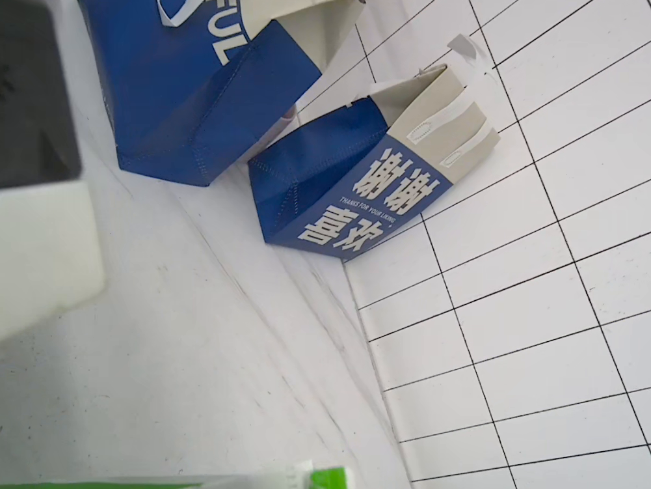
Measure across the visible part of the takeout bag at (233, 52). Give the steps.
Actual span ≈ 22.8 cm
Edges: (94, 52), (335, 52)
Apparent span = 335 - 94 = 241 px
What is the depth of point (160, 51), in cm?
36.6
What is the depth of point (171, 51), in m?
0.361
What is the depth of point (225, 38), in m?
0.338
